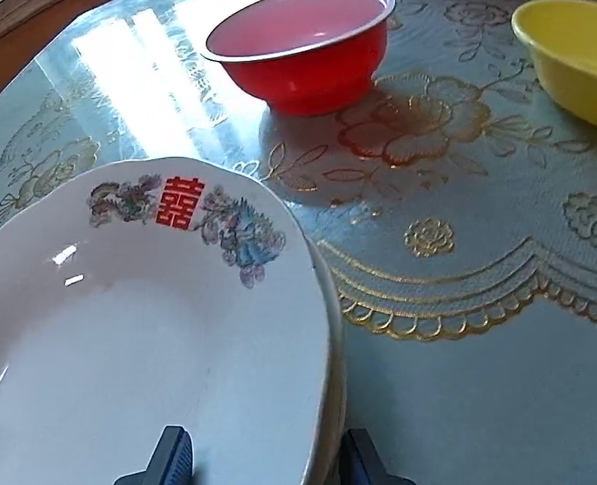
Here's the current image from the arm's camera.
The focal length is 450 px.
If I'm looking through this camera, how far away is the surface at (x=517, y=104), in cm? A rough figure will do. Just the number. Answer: 23
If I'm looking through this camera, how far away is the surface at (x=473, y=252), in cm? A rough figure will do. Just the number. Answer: 17
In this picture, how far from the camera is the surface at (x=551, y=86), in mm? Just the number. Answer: 209
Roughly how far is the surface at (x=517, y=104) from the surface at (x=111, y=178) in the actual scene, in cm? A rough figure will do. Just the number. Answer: 22
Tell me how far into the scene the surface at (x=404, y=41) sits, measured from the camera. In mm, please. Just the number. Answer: 304
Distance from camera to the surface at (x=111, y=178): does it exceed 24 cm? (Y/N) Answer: N
